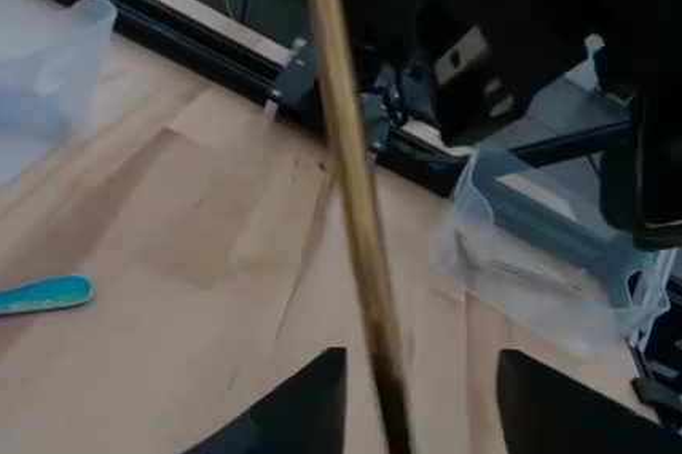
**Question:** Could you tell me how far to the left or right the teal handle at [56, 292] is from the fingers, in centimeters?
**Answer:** 17.4 cm to the left

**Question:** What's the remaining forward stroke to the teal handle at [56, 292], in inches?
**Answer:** 5.7 in

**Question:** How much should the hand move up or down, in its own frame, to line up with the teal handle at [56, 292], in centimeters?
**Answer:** 3.5 cm down

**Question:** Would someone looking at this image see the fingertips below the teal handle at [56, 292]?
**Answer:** yes

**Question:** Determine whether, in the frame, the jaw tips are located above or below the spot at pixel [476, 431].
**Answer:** above

